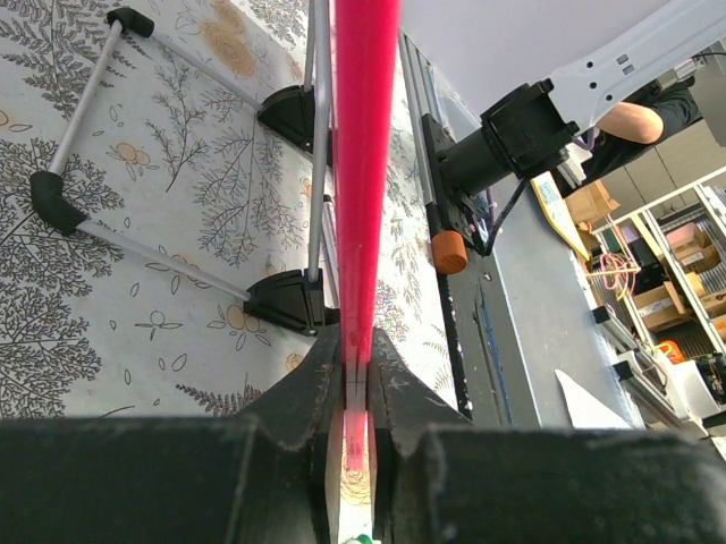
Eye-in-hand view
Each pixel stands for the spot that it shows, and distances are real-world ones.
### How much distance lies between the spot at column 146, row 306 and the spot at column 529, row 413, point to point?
It comes to 0.366 m.

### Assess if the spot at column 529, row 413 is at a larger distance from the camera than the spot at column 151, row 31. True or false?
true

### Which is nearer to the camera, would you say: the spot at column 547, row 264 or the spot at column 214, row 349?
Going with the spot at column 214, row 349.

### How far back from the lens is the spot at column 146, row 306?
About 0.203 m from the camera.

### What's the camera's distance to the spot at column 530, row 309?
0.598 m or so.

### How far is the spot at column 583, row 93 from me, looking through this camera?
It's roughly 0.451 m from the lens.

